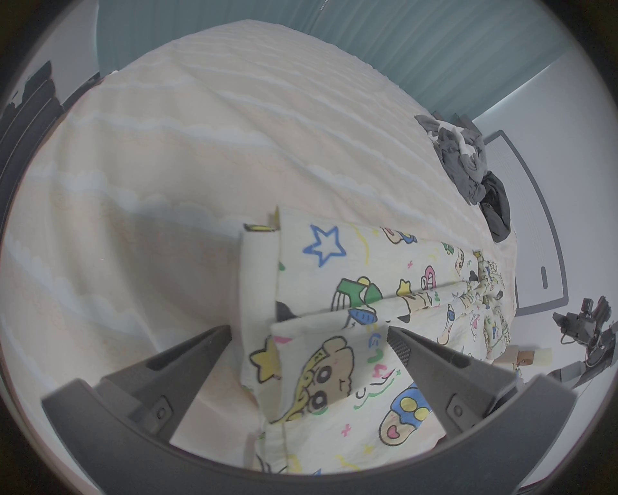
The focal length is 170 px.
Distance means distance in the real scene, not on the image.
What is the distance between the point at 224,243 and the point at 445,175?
52.0 cm

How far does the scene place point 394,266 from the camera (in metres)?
0.121

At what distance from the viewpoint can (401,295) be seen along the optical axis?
124mm

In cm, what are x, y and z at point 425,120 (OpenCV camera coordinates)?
(43.6, -47.5, 44.7)

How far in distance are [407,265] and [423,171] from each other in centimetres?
24.9

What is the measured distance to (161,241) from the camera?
0.076m

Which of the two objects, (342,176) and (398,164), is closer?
(342,176)

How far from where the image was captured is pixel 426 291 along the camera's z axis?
0.132 metres

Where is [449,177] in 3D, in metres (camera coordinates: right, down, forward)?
(0.397, -0.198, 0.360)

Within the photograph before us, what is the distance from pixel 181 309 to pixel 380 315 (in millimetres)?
113

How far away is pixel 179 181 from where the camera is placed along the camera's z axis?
0.090 meters

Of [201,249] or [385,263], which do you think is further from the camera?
[385,263]

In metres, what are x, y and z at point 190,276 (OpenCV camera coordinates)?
(-0.064, 0.016, 0.078)

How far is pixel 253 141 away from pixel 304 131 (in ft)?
0.202

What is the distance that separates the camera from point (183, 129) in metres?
0.100

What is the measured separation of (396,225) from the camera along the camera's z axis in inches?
6.46

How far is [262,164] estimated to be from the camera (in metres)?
0.120

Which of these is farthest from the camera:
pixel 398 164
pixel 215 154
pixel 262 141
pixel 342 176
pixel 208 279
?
pixel 398 164

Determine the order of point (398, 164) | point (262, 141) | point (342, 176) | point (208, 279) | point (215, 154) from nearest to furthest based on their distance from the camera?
1. point (208, 279)
2. point (215, 154)
3. point (262, 141)
4. point (342, 176)
5. point (398, 164)

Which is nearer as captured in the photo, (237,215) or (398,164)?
(237,215)

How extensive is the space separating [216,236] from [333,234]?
0.232ft

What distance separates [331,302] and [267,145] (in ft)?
0.440

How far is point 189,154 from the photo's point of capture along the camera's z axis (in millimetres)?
98
